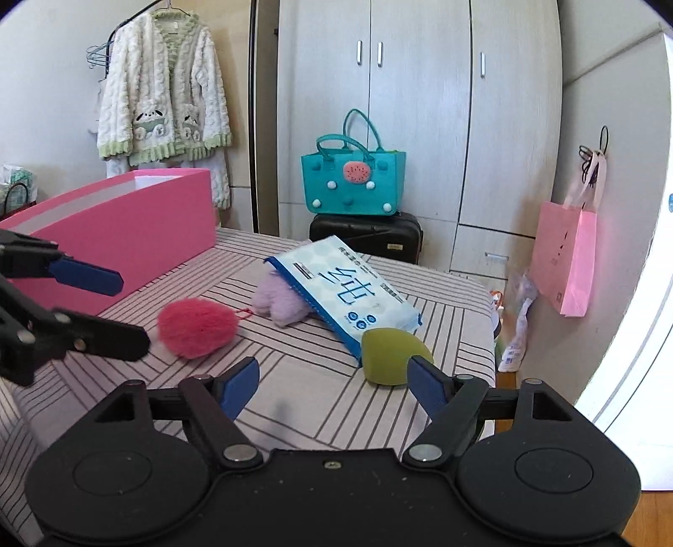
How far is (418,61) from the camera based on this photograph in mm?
819

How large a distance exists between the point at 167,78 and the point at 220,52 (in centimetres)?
36.1

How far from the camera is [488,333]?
268 millimetres

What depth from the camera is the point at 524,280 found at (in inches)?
38.04

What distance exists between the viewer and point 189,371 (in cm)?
21.3

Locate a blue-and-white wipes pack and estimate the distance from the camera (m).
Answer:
[345,295], 0.258 m

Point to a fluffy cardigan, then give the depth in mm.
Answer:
(164, 88), 850 mm

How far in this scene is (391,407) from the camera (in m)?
0.194

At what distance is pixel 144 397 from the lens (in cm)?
7.6

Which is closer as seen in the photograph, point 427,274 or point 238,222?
point 427,274

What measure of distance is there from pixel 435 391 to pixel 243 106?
1405 millimetres

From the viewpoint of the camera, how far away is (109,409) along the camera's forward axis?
0.065 metres

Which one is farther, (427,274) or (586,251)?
(586,251)

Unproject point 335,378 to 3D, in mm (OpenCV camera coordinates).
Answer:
(3, 61, 216)

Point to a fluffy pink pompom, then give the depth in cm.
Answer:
(196,328), 21.7 cm

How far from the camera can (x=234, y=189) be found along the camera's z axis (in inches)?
53.58

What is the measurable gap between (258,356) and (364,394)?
8.6 cm

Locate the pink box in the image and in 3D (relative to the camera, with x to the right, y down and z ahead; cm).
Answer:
(126, 236), at (-21.8, -5.9, 27.8)

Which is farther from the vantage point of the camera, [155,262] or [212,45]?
[212,45]

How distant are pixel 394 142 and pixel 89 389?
108.1 centimetres

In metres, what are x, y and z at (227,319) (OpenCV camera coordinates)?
(-0.080, 0.021, 0.231)

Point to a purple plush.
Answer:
(278, 301)

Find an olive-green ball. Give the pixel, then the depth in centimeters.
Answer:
[389, 356], 19.6 centimeters
